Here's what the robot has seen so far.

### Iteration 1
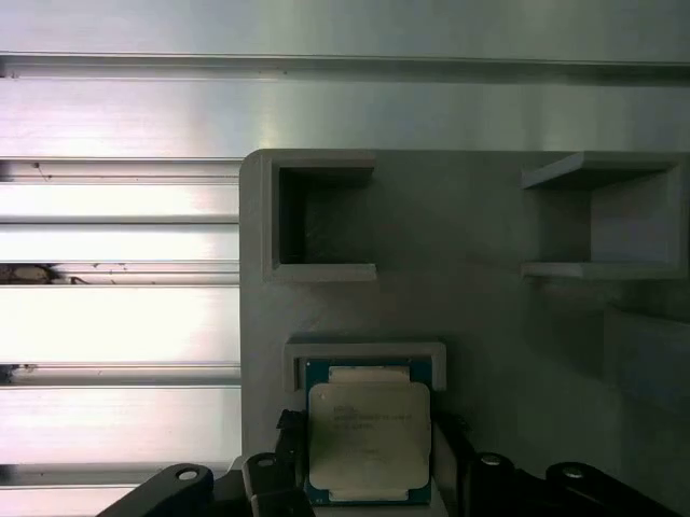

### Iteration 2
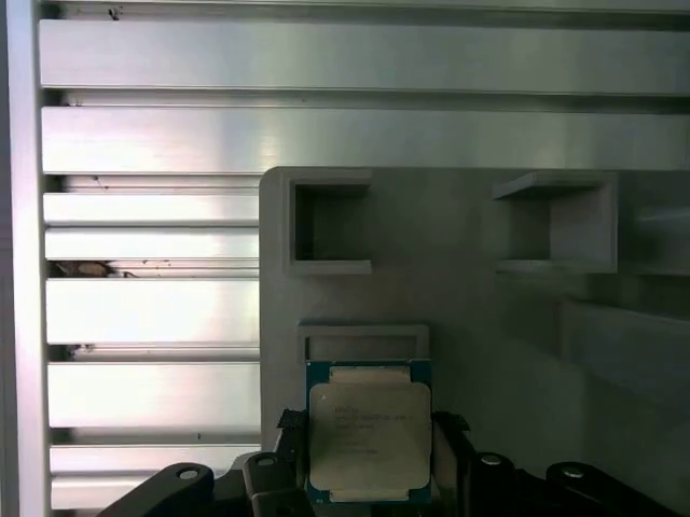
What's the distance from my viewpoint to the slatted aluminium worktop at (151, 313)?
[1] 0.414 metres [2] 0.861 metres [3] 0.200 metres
3
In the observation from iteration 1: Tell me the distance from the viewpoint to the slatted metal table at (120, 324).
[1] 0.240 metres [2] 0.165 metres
2
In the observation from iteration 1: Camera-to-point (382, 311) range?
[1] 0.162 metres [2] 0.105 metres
1
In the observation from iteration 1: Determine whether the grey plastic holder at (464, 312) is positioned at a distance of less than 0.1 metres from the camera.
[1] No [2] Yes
1
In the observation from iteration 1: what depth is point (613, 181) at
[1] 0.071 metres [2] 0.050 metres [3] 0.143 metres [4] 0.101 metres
3
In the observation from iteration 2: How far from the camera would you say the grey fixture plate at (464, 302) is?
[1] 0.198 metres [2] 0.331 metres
1
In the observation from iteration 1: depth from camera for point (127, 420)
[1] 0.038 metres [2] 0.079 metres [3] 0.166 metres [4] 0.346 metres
3
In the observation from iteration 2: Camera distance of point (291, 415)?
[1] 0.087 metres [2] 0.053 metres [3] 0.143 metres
3
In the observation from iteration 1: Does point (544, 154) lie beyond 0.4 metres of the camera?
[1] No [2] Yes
1
